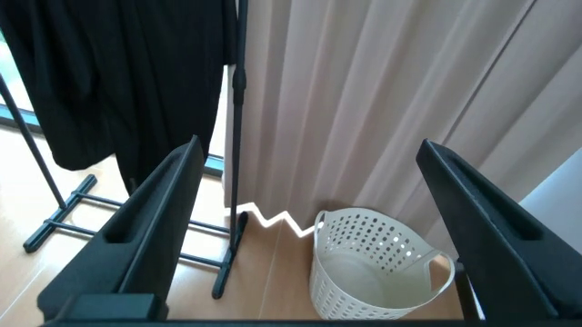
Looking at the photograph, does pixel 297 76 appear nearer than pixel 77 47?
No

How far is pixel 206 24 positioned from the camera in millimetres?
674

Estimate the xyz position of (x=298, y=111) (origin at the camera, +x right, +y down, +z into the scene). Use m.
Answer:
(0.026, -0.188, 0.992)

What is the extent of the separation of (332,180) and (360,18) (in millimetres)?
605

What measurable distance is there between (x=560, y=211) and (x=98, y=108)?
1292 mm

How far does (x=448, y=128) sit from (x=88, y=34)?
89.9cm

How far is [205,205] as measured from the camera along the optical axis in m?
1.397

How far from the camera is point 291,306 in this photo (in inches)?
45.02

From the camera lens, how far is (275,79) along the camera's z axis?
0.911 meters

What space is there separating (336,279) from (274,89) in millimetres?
810

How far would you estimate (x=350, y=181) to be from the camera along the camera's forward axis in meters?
1.128

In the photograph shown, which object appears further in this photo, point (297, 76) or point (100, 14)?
point (297, 76)

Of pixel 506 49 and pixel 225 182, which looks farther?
pixel 225 182

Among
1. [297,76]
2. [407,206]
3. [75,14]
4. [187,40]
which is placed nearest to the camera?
[75,14]

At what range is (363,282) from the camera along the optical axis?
124.1cm

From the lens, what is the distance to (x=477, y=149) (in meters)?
0.932

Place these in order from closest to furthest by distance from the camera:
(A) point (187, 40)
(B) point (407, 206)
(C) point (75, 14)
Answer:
(C) point (75, 14), (A) point (187, 40), (B) point (407, 206)

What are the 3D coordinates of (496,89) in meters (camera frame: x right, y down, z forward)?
(0.550, -0.209, 0.775)

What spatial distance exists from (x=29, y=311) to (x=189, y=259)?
0.530 m

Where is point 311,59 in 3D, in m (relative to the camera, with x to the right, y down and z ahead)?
(0.060, -0.315, 0.853)

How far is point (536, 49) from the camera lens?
697mm

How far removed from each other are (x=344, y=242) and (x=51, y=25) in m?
1.130

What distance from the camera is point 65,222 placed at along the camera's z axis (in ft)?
3.944
